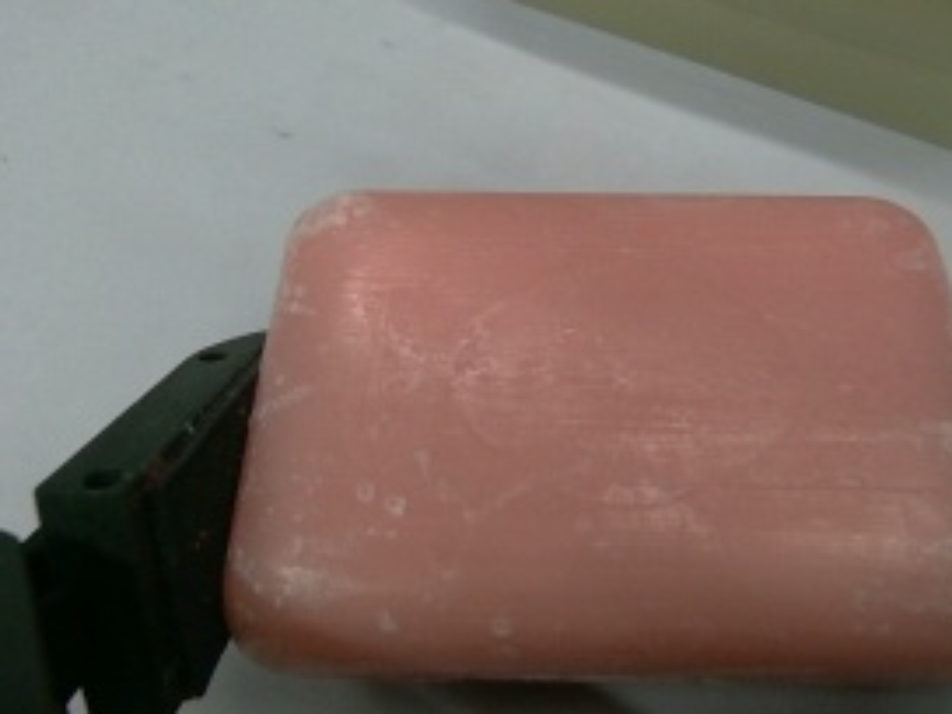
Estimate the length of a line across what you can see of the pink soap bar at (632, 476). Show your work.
Actual size ≈ 4.8 cm
Edge pixels: (630, 672), (635, 196)
Size in the image = √((635 - 630)² + (672 - 196)²) = 476 px
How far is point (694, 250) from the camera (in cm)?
8.0
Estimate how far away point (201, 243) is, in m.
0.123
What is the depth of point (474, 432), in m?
0.070
